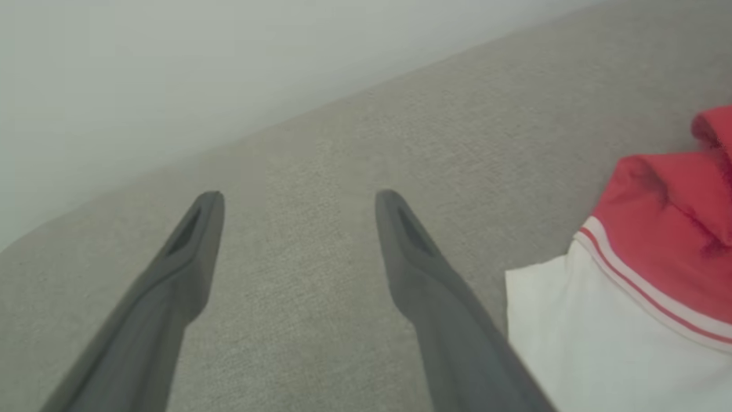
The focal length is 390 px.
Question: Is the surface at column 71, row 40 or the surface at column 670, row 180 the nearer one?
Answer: the surface at column 670, row 180

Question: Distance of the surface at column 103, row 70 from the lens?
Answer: 42.9 cm

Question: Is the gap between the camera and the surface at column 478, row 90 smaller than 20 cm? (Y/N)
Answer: N

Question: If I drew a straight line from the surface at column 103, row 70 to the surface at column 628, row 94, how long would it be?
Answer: 55.6 cm

